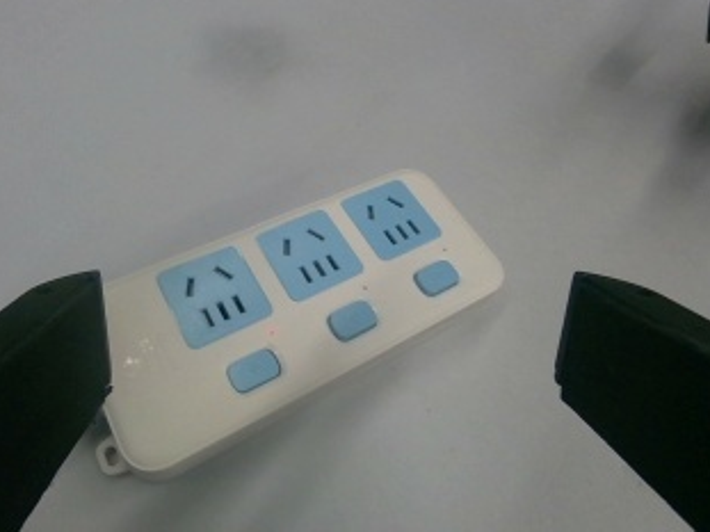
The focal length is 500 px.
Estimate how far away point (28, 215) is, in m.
0.23
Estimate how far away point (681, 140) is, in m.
0.31
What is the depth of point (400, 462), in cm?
19.3
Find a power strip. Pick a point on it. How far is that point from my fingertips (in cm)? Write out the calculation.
Where the fingertips would meet: pixel (330, 291), depth ≈ 11.4 cm
Power strip: pixel (245, 320), depth ≈ 18.4 cm
Ahead = object depth - fingertip depth = 18.4 - 11.4 = 7.0 cm
Right of the fingertips ≈ -2.5 cm
Down from the fingertips ≈ 1.6 cm
Total distance = sqrt(ahead^2 + right^2 + down^2) = sqrt(7.0^2 + (-2.5)^2 + 1.6^2) = 7.6 cm
